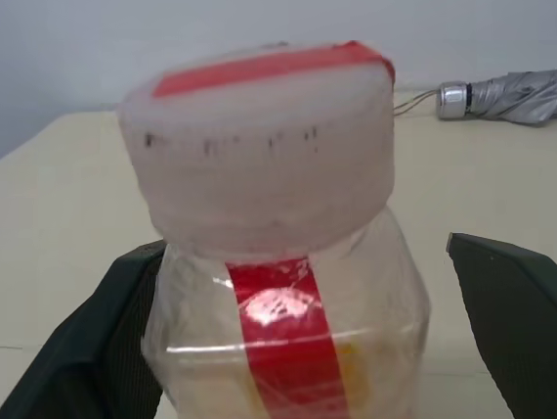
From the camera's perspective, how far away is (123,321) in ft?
0.211

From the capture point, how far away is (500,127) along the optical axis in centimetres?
36.1

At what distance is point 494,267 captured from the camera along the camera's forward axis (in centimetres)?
7.9

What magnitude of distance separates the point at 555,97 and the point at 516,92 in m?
0.032

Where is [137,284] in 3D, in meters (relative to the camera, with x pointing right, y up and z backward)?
(-0.025, -0.014, -0.070)

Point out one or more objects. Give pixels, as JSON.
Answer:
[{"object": "small clear square-sided plastic bottle", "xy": [279, 302]}]

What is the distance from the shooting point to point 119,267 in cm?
7.4

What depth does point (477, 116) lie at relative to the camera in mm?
375

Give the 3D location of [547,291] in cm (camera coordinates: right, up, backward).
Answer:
(4.6, -1.4, -6.4)

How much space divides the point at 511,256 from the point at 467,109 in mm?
346

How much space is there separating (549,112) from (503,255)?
34.6cm

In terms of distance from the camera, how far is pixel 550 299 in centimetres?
6.3

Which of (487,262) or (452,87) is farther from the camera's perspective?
(452,87)

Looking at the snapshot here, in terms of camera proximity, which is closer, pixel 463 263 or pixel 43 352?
pixel 43 352

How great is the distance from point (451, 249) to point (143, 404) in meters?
0.076

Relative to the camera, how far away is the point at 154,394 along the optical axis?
0.072m

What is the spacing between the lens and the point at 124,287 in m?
0.069
